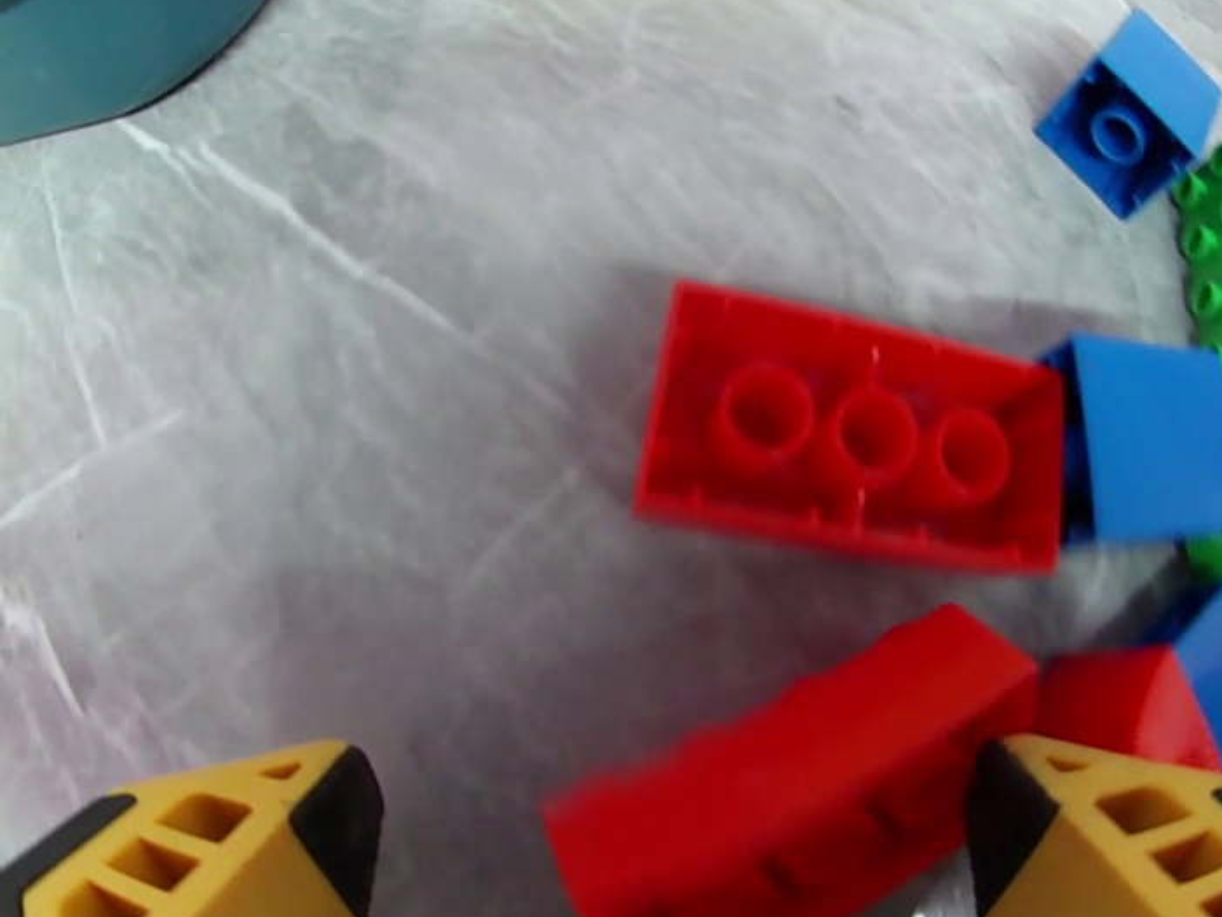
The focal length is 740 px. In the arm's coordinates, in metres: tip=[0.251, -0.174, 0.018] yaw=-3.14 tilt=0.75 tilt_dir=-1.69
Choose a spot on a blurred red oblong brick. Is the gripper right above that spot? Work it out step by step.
Blurred red oblong brick: at (792, 797)
Spot straight below the gripper: (695, 785)
Error right in the image ≈ 0.009 m
Error up in the image ≈ 0.001 m
Image right, in the arm's axes = (cos(yaw), sin(yaw)) = (cos(-3.14), sin(-3.14)) = (-1.000, -0.002)
Image up, in the arm's axes = (-sin(yaw), cos(yaw)) = (0.002, -1.000)
Move = error right · image right + error up · image up = 0.009 · (-1.000, -0.002) + 0.001 · (0.002, -1.000) = (-0.009, -0.001) m
Goal = tip + move = (0.251, -0.174) + (-0.009, -0.001) = (0.242, -0.175) m
Distance to move = √((-0.009)² + (-0.001)²) = 0.009 m
Lined up (within 0.02 m)? 0.009 < 0.02, so yes
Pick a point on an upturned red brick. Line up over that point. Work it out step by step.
Upturned red brick: at (855, 438)
Spot straight below the gripper: (695, 785)
Error right in the image ≈ 0.023 m
Error up in the image ≈ 0.049 m
Image right, in the arm's axes = (cos(yaw), sin(yaw)) = (cos(-3.14), sin(-3.14)) = (-1.000, -0.002)
Image up, in the arm's axes = (-sin(yaw), cos(yaw)) = (0.002, -1.000)
Move = error right · image right + error up · image up = 0.023 · (-1.000, -0.002) + 0.049 · (0.002, -1.000) = (-0.023, -0.049) m
Goal = tip + move = (0.251, -0.174) + (-0.023, -0.049) = (0.228, -0.223) m
Distance to move = √((-0.023)² + (-0.049)²) = 0.054 m
Lined up already (within 0.02 m)? 0.054 ≥ 0.02, so no
